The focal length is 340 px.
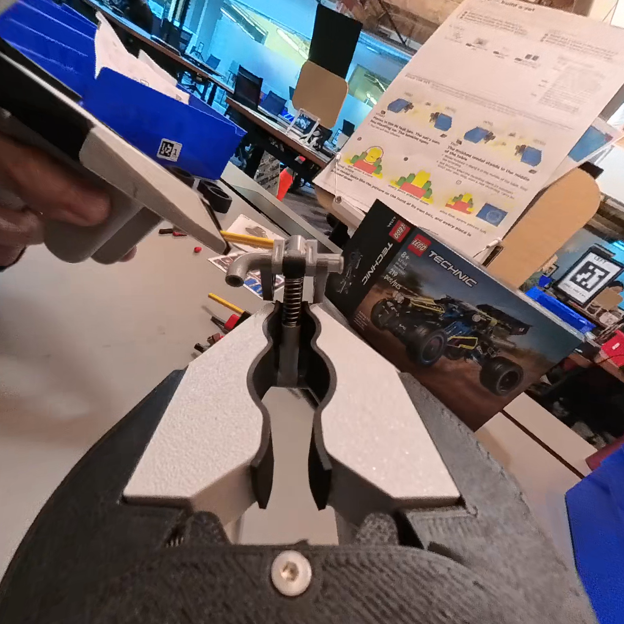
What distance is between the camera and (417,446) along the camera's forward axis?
7.3 cm

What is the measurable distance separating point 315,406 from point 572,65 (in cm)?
61.9

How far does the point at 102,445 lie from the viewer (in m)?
0.068

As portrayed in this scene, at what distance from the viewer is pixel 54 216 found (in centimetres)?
13.6

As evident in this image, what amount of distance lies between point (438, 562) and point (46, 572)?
60mm

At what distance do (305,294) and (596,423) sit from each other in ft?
6.291

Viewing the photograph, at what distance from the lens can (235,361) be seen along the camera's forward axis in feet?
0.313

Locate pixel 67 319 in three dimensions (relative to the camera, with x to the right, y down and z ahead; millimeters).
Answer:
(-159, 6, 210)

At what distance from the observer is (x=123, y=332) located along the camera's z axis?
0.227 meters

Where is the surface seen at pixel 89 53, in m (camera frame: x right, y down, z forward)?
(-0.367, -0.418, 0.568)

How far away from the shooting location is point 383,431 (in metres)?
0.076

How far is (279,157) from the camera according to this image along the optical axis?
7.175ft

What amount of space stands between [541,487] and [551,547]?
404 mm

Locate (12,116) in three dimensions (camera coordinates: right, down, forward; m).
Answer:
(-0.113, -0.072, 0.126)

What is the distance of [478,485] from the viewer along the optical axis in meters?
0.066

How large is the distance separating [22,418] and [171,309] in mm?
140

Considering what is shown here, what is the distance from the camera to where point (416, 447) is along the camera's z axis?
0.239 feet
